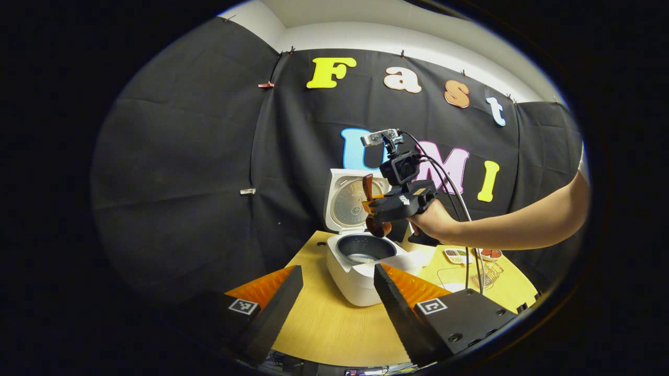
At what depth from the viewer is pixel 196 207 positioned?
0.54 metres

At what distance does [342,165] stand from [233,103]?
0.71 metres

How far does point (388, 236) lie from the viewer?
91.4 centimetres

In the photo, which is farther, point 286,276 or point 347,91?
point 347,91

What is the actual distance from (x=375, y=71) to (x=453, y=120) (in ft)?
1.90

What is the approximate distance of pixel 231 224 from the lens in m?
0.76

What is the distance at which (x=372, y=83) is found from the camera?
2.554 ft

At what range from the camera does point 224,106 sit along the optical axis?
0.58 m

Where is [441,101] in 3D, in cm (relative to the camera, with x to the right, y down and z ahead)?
(63.2, -60.6, 72.3)

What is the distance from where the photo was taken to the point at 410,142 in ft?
2.69

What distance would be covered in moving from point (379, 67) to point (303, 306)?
1.36 m

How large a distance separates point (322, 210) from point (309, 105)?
27.32 inches

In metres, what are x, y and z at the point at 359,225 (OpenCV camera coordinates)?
(0.094, 0.160, 0.643)

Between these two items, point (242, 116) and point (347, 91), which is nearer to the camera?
point (242, 116)

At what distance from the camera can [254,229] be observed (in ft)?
3.02

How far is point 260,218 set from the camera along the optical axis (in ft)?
3.07

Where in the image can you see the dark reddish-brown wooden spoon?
(378, 227)

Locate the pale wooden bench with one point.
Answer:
[329, 329]
